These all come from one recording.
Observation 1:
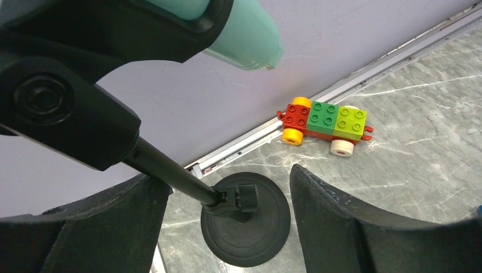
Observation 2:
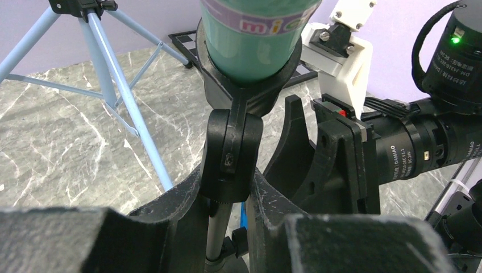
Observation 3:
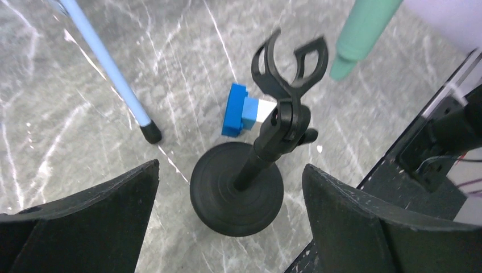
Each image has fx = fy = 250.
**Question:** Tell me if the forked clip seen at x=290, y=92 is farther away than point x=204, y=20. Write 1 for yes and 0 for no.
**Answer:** 0

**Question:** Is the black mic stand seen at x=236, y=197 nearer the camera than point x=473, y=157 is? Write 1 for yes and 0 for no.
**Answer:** 1

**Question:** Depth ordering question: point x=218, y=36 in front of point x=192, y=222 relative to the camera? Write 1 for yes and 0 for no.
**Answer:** 0

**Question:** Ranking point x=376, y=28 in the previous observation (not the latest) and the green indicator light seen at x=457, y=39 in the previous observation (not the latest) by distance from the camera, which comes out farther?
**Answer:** Point x=376, y=28 in the previous observation (not the latest) lies farther out.

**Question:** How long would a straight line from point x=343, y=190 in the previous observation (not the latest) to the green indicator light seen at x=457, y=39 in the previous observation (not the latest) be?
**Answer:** I'd say 4.3 inches.

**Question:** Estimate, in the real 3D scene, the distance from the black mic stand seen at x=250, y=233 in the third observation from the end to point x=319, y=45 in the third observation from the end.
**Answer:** Approximately 9.3 inches.

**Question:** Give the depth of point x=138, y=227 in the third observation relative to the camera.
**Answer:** Point x=138, y=227 in the third observation sits about 4.7 inches away.

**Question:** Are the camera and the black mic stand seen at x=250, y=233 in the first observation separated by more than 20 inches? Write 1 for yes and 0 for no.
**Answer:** 0

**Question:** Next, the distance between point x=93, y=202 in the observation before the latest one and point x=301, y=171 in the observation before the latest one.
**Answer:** Approximately 12.1 inches.

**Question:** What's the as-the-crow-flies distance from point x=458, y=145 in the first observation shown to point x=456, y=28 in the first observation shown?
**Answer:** Best guess: 7.1 inches.

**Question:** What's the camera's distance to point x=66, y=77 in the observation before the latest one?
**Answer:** About 20.7 inches.

